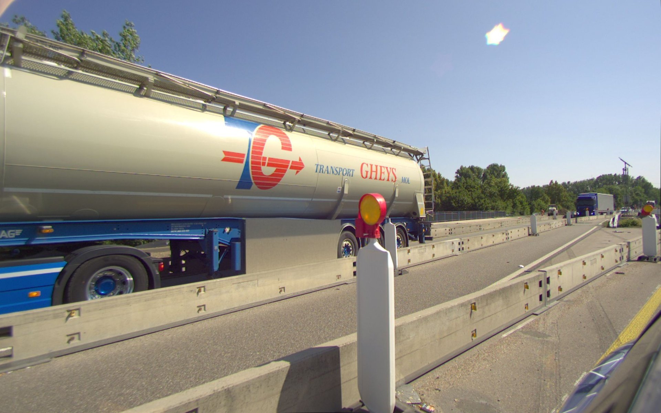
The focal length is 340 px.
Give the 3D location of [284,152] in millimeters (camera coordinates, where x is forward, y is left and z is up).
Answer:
(7404, 908, 1043)

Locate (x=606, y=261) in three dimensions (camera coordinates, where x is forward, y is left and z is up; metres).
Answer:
(7.48, -6.13, -1.24)

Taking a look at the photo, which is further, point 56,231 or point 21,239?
point 56,231

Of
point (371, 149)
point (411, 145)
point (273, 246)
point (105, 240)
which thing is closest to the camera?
point (105, 240)

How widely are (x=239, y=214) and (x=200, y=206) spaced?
0.96 m

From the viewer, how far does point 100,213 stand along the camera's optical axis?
529 centimetres

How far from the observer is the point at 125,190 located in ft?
17.2

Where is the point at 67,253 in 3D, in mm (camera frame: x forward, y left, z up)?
(5102, 3864, -737)

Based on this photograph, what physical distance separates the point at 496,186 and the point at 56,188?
86.3 meters

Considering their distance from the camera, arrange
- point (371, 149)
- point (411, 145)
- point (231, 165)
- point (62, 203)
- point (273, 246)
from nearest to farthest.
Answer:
point (62, 203) < point (231, 165) < point (273, 246) < point (371, 149) < point (411, 145)

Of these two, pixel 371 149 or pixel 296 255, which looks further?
pixel 371 149

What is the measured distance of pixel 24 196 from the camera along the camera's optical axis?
4.50 meters

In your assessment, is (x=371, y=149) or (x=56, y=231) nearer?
(x=56, y=231)

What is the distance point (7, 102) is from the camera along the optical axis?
4.48m

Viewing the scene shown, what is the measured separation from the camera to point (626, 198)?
36380 millimetres

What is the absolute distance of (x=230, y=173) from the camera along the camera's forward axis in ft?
21.2

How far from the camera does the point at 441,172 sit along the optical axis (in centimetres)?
7070

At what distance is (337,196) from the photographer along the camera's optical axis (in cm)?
897

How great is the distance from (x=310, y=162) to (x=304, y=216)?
1547 millimetres

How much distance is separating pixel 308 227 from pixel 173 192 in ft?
10.0

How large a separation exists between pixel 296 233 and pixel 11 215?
15.3ft

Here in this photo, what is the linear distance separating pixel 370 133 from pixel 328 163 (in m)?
2.34

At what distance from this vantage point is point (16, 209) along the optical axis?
15.2 feet
